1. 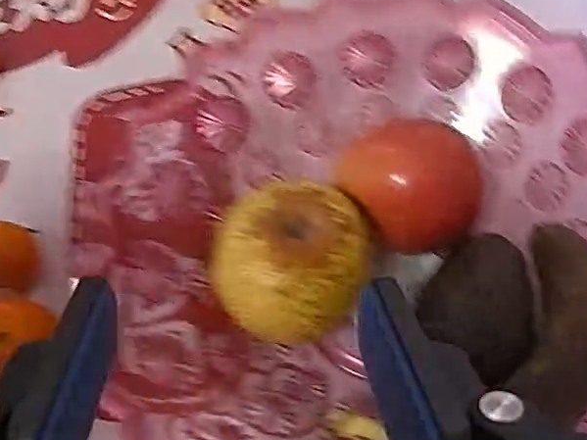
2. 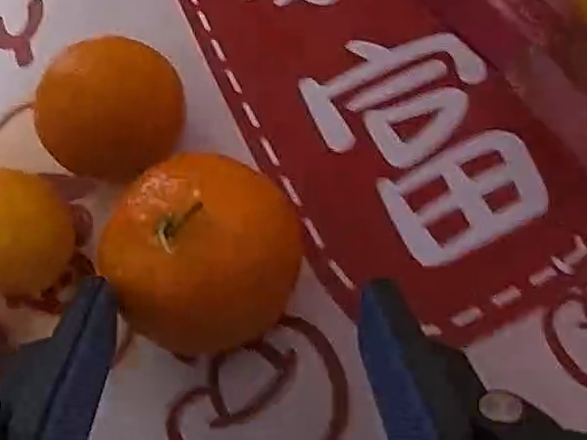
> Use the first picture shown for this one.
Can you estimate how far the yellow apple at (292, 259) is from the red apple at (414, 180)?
6.3 centimetres.
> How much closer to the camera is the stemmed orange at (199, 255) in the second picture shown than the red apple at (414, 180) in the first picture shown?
13.0 centimetres.
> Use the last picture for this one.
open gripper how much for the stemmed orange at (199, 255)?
4.3 centimetres.
